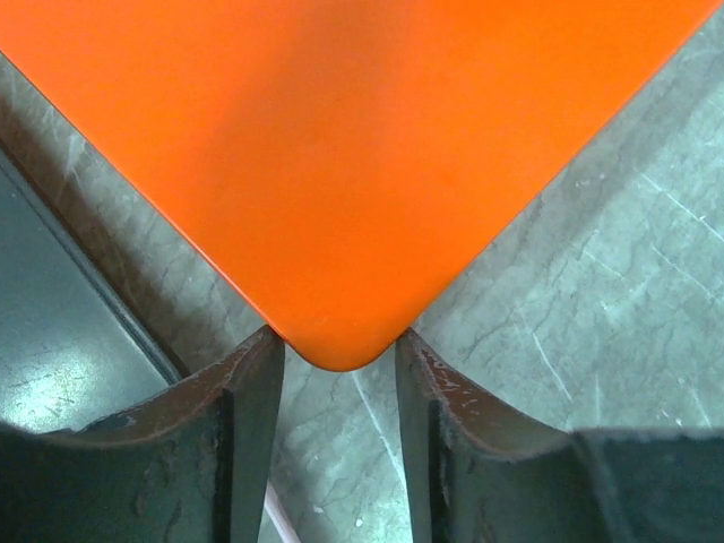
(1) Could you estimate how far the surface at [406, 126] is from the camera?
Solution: 12.4 cm.
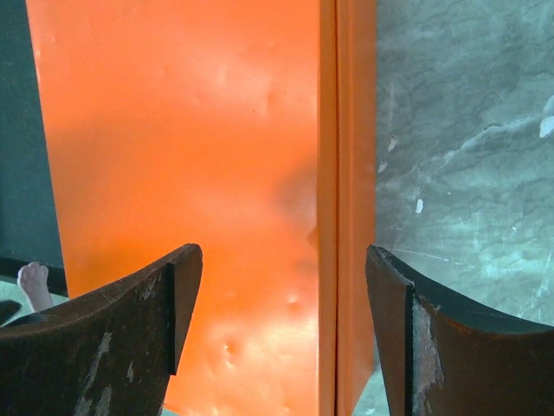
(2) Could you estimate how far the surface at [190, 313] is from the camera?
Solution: 14.5 cm.
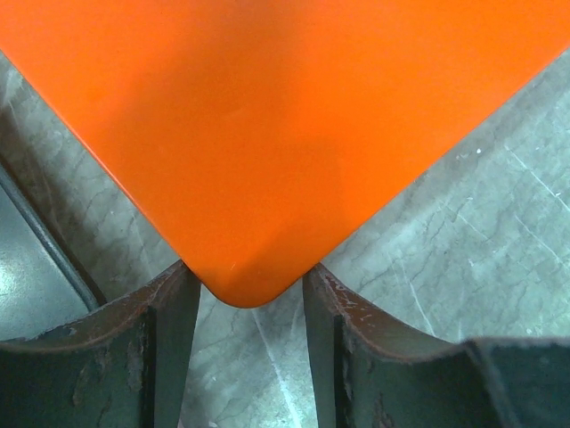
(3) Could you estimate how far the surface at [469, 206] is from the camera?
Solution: 19.6 cm.
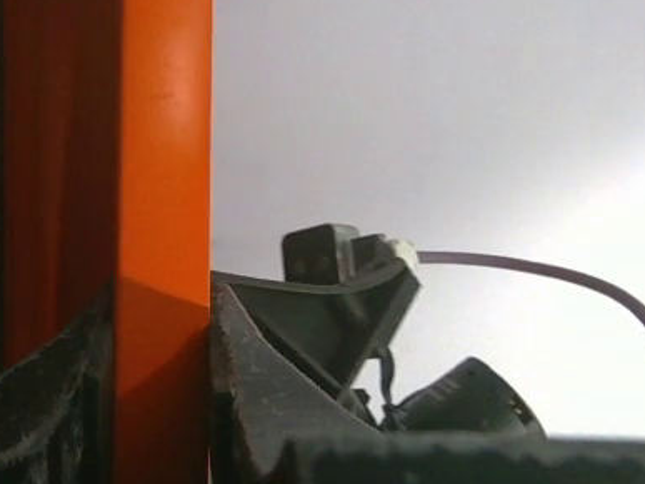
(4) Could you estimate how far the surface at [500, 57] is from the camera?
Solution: 66.6 cm.
